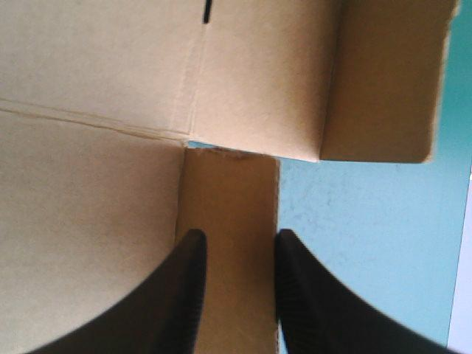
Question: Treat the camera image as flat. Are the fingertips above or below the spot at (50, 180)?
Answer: In the camera image, the fingertips are below the spot at (50, 180).

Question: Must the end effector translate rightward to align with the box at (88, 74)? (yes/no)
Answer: no

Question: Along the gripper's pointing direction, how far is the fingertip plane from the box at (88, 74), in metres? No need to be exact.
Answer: Close to 0.06 m.

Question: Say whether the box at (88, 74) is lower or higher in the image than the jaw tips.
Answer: In the image, the box at (88, 74) appears higher than the jaw tips.

